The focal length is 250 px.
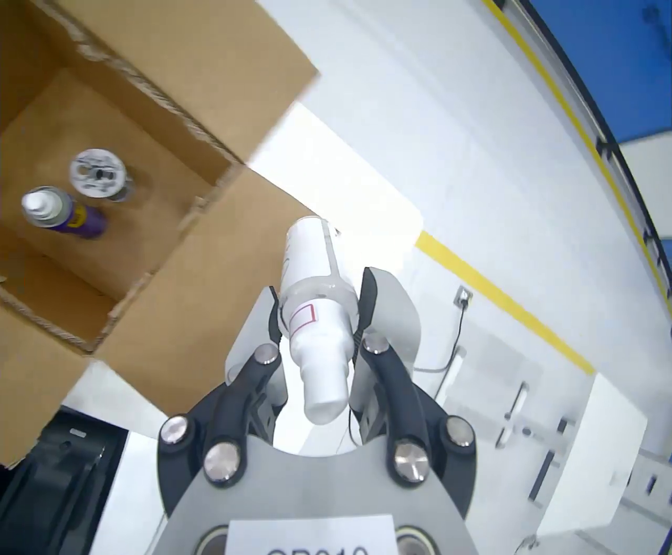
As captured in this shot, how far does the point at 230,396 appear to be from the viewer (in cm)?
7.8

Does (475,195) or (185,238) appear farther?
(475,195)

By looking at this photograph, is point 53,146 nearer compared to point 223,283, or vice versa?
point 223,283

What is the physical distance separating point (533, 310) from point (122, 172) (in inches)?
82.47

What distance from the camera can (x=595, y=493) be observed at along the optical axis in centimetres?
78.2

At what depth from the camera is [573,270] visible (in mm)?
1780

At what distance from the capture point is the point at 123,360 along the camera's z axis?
227 millimetres

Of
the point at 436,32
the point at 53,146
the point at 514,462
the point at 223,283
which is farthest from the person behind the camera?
the point at 514,462

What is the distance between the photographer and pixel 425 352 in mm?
1260

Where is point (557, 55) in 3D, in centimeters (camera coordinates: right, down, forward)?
(155.8, -152.8, 151.6)

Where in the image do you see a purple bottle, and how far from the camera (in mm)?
[59,213], 252 mm

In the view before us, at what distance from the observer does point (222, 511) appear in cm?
5.7

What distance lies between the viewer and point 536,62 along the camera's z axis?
5.053 feet

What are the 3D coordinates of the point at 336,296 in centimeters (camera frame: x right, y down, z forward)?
(0.3, 0.8, 11.3)

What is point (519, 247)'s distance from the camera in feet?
5.091

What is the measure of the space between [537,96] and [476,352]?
68.21 inches

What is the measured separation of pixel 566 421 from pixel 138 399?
2.664 meters

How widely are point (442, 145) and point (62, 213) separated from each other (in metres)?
1.504

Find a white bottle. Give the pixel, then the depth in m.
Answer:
(312, 273), 0.118 m
